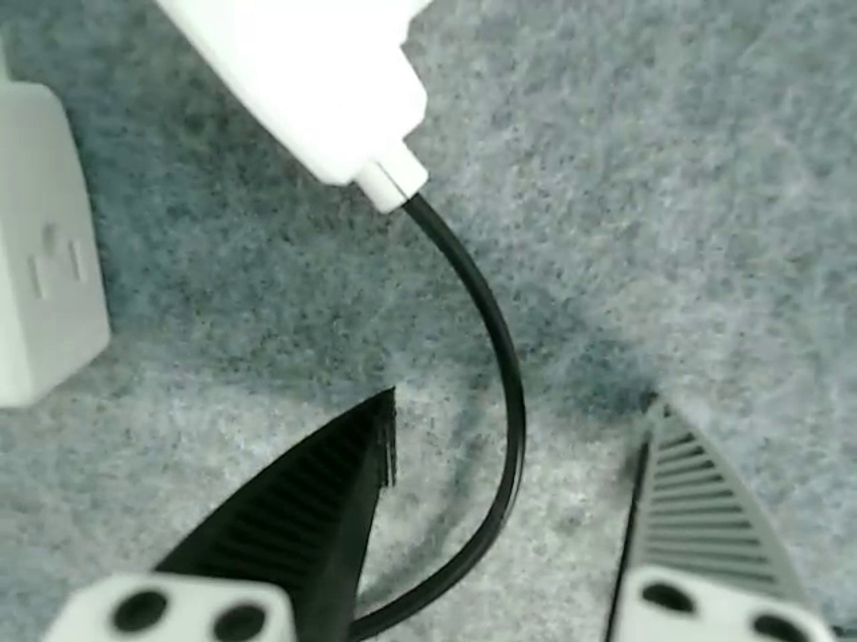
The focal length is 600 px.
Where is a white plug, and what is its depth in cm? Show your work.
Location: (55, 328)
Edges: (54, 96), (54, 387)
Size in pixels = 387 - 96 = 291 px
Real size ≈ 4.7 cm
Distance from the camera = focal length * real size / size in pixels = 600 * 4.7 / 291 = 9.7 cm
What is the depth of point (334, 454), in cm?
10.6
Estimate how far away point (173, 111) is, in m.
0.103
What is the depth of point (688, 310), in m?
0.110
